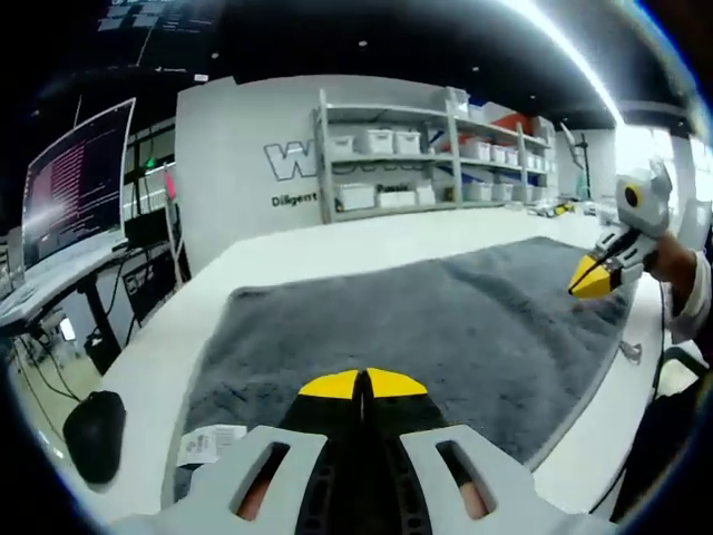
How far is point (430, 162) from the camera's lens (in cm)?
294.9

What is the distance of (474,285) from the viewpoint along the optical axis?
28.6cm

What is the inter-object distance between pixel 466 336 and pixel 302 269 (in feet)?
1.08

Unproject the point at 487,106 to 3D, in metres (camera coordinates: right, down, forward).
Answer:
(2.269, -2.867, 3.072)

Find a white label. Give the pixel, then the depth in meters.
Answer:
(210,443), 0.096 meters

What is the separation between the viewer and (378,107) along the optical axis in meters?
2.03

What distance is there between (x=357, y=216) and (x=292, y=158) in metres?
1.06

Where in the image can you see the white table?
(334,240)

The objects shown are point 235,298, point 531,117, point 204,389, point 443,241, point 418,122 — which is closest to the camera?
point 204,389

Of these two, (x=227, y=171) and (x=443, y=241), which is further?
(x=227, y=171)

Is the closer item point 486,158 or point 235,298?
point 235,298

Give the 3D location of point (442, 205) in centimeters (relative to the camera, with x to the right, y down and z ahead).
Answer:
(96.0, -71.2, 259.6)

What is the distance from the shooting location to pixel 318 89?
7.628 ft

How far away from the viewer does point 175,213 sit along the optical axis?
1.88 m

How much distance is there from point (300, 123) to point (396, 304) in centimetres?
286.0

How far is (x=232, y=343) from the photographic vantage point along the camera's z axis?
20.1cm

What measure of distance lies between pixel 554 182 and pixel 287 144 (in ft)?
15.88

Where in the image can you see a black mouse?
(95,433)

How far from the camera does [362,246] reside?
1.876 feet

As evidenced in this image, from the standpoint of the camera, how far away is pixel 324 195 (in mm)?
2650
